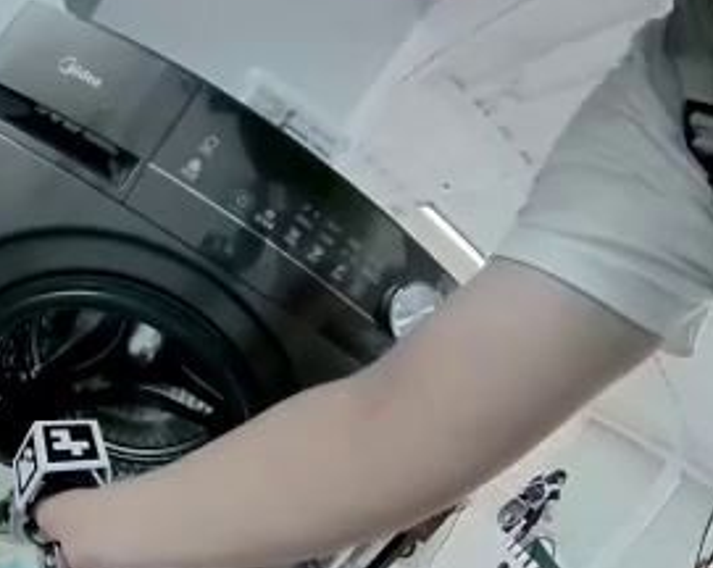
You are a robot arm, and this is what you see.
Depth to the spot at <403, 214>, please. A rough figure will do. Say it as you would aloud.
Four thousand two hundred thirty-seven millimetres

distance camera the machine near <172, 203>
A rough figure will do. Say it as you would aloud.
Three hundred twenty-eight millimetres

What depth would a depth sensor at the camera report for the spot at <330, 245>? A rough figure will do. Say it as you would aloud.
Three hundred eighty-seven millimetres

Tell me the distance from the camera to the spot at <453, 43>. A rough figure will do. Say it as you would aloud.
Two thousand eighty-five millimetres

